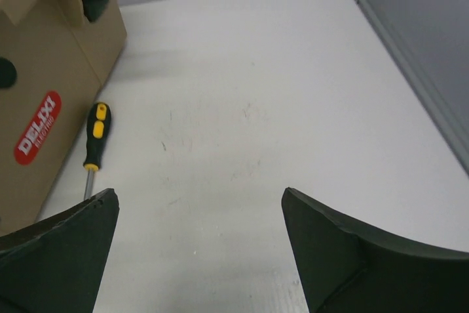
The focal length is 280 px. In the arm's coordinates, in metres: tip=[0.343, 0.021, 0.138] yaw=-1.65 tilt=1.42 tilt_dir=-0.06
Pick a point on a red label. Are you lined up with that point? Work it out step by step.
Red label: pixel (34, 136)
Where the gripper would land if lowered straight down: (217, 250)
Gap right in the picture ≈ -0.161 m
Gap up in the picture ≈ 0.089 m
Picture right, in the arm's axes = (cos(yaw), sin(yaw)) = (cos(-1.65), sin(-1.65)) = (-0.079, -0.997)
Picture up, in the arm's axes = (-sin(yaw), cos(yaw)) = (0.997, -0.079)
Move = gap right × picture right + gap up × picture up = -0.161 × (-0.079, -0.997) + 0.089 × (0.997, -0.079) = (0.101, 0.153) m
New position = tip + move = (0.343, 0.021) + (0.101, 0.153) = (0.444, 0.174) m
Length of the move = √(0.101² + 0.153²) = 0.183 m
Lined up (within 0.02 m)? 0.183 ≥ 0.02, so no
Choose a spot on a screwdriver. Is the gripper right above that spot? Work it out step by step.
Screwdriver: pixel (99, 118)
Where the gripper would land if lowered straight down: (217, 250)
Gap right in the picture ≈ -0.127 m
Gap up in the picture ≈ 0.141 m
Picture right, in the arm's axes = (cos(yaw), sin(yaw)) = (cos(-1.65), sin(-1.65)) = (-0.079, -0.997)
Picture up, in the arm's axes = (-sin(yaw), cos(yaw)) = (0.997, -0.079)
Move = gap right × picture right + gap up × picture up = -0.127 × (-0.079, -0.997) + 0.141 × (0.997, -0.079) = (0.151, 0.115) m
New position = tip + move = (0.343, 0.021) + (0.151, 0.115) = (0.494, 0.136) m
Length of the move = √(0.151² + 0.115²) = 0.190 m
Lined up (within 0.02 m)? 0.190 ≥ 0.02, so no
